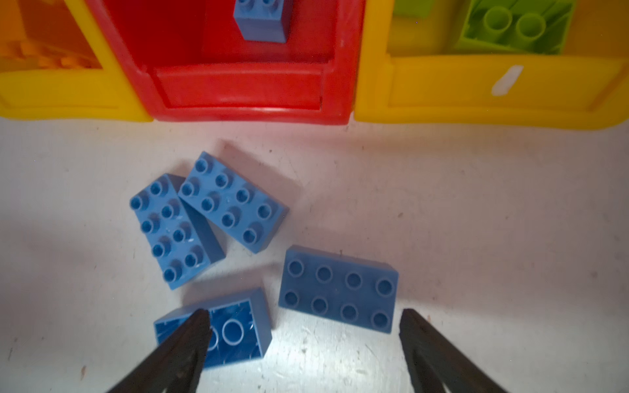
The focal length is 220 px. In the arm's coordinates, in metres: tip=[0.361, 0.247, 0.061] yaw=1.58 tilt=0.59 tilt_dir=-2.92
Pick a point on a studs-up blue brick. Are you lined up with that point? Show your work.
Studs-up blue brick: at (339, 288)
Going straight down, the gripper lands at: (314, 297)
Offset right in the picture ≈ 0.015 m
Offset up in the picture ≈ 0.006 m
Picture right, in the arm's axes = (cos(yaw), sin(yaw)) = (cos(1.58), sin(1.58)) = (-0.009, 1.000)
Picture up, in the arm's axes = (-sin(yaw), cos(yaw)) = (-1.000, -0.009)
Move = offset right × picture right + offset up × picture up = 0.015 × (-0.009, 1.000) + 0.006 × (-1.000, -0.009) = (-0.006, 0.015) m
Target = tip + move = (0.361, 0.247) + (-0.006, 0.015) = (0.355, 0.262) m
Distance to move = √((-0.006)² + 0.015²) = 0.016 m
Lined up (within 0.02 m)? 0.016 < 0.02, so yes
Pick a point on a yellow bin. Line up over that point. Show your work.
Yellow bin: at (418, 84)
Going straight down, the gripper lands at: (314, 297)
Offset right in the picture ≈ 0.054 m
Offset up in the picture ≈ 0.104 m
Picture right, in the arm's axes = (cos(yaw), sin(yaw)) = (cos(1.58), sin(1.58)) = (-0.009, 1.000)
Picture up, in the arm's axes = (-sin(yaw), cos(yaw)) = (-1.000, -0.009)
Move = offset right × picture right + offset up × picture up = 0.054 × (-0.009, 1.000) + 0.104 × (-1.000, -0.009) = (-0.104, 0.053) m
Target = tip + move = (0.361, 0.247) + (-0.104, 0.053) = (0.257, 0.300) m
Distance to move = √((-0.104)² + 0.053²) = 0.117 m
Already lined up (within 0.02 m)? 0.117 ≥ 0.02, so no
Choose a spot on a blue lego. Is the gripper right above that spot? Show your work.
Blue lego: at (260, 17)
Going straight down, the gripper lands at: (314, 297)
Offset right in the picture ≈ -0.033 m
Offset up in the picture ≈ 0.162 m
Picture right, in the arm's axes = (cos(yaw), sin(yaw)) = (cos(1.58), sin(1.58)) = (-0.009, 1.000)
Picture up, in the arm's axes = (-sin(yaw), cos(yaw)) = (-1.000, -0.009)
Move = offset right × picture right + offset up × picture up = -0.033 × (-0.009, 1.000) + 0.162 × (-1.000, -0.009) = (-0.162, -0.034) m
Target = tip + move = (0.361, 0.247) + (-0.162, -0.034) = (0.199, 0.213) m
Distance to move = √((-0.162)² + (-0.034)²) = 0.166 m
Lined up (within 0.02 m)? 0.166 ≥ 0.02, so no
